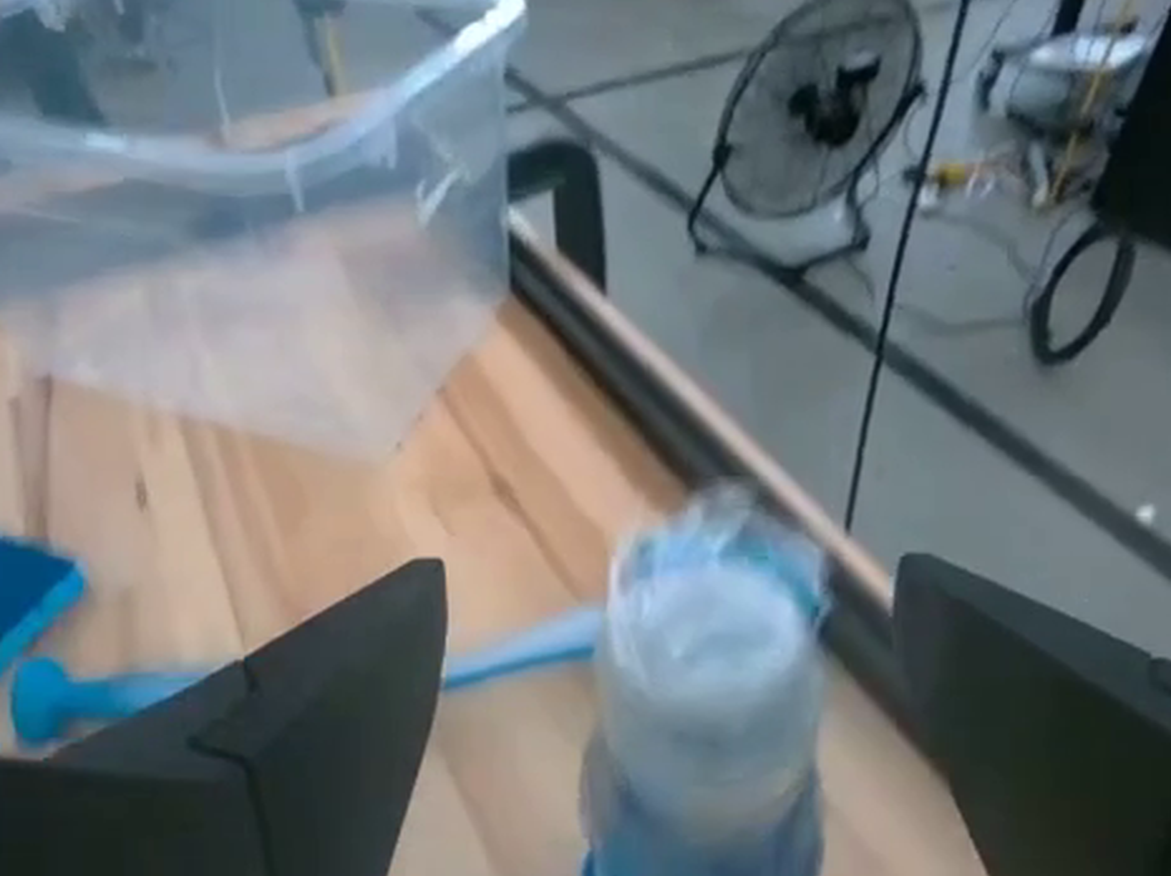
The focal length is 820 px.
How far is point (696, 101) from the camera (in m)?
2.679
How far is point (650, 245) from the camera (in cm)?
205.3
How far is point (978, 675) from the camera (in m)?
0.086
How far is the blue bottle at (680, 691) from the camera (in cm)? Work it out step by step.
True size ≈ 2.9 cm
Endpoints: (597, 691), (821, 693)
Size in the image = sqrt((821 - 597)^2 + (693 - 691)^2) = 224 px
Distance = focal length * true size / size in the image = 820 * 2.9 / 224 = 10.6 cm
